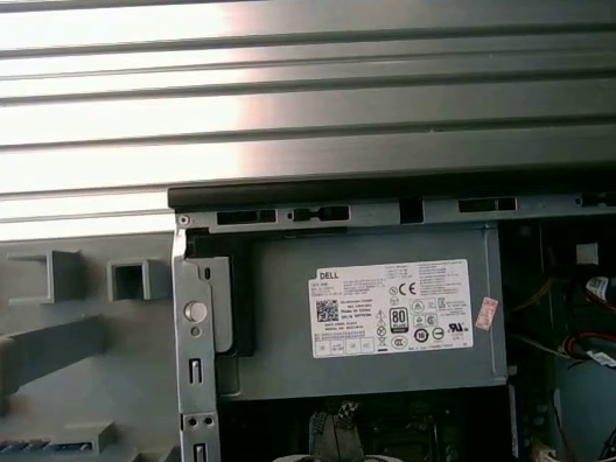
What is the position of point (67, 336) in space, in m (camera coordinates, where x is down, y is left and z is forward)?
(0.072, 0.165, 0.309)

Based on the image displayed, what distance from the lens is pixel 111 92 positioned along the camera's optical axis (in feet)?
1.265

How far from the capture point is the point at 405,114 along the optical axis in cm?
39.1

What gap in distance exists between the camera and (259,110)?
387mm

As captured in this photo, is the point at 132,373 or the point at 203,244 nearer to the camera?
the point at 203,244

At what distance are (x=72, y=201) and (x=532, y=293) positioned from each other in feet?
1.199

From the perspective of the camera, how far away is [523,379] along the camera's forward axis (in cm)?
35.2

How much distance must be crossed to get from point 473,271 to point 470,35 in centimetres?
26.1

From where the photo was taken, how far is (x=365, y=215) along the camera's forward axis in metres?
0.214

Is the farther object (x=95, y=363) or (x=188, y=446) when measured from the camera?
(x=95, y=363)

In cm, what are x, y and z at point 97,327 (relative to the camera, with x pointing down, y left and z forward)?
(7.6, 16.5, 35.7)

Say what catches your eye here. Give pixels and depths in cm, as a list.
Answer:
- dark strip (2, 446): 34.9 cm
- tray (62, 354): 30.2 cm

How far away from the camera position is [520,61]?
39.7 cm

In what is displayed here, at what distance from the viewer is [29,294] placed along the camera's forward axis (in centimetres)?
36.5

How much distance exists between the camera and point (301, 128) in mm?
387

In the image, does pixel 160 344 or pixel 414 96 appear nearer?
pixel 160 344

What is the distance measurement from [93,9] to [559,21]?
39.3 cm

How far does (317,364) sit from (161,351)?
19.5cm
